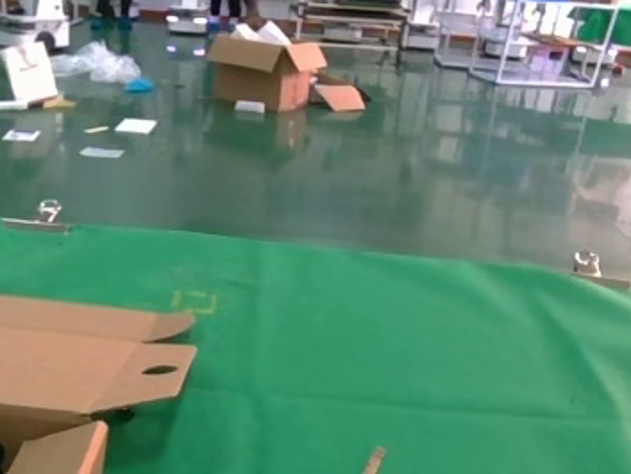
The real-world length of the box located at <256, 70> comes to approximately 0.57 meters.
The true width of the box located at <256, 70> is 0.33 meters.
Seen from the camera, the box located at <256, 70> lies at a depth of 4.09 meters.
